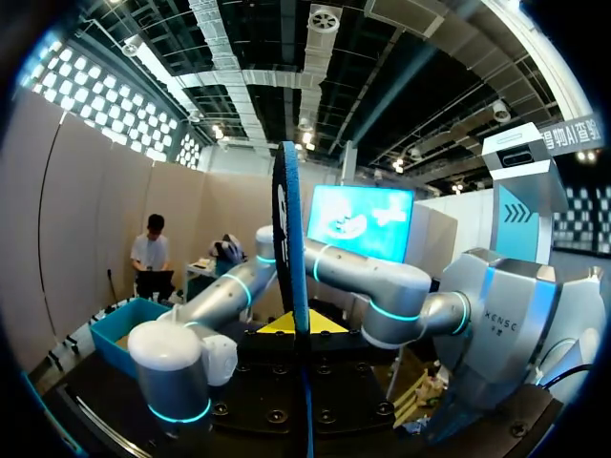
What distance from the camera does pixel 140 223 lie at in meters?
1.864

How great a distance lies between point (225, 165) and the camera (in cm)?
698.4

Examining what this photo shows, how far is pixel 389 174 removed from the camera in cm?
677.9

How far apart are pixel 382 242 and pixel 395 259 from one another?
0.189 metres

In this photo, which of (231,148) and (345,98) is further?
(231,148)

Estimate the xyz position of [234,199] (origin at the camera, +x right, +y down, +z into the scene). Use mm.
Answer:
(-909, -442, 2505)

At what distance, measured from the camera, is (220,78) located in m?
3.466

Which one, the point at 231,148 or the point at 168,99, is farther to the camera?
the point at 231,148

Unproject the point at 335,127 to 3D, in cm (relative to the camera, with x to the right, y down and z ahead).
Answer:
(104.7, -353.4, 600.0)

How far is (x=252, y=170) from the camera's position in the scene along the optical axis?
7.088 m

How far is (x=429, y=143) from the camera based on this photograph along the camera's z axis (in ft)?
15.307

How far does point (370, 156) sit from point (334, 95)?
8.521ft

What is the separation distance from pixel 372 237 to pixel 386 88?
407.0 centimetres

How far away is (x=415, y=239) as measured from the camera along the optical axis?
2196mm

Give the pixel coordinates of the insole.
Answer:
(289, 249)

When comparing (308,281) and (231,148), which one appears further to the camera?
(231,148)

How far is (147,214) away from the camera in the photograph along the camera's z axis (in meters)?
1.933

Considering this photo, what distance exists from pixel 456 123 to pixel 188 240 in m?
6.310
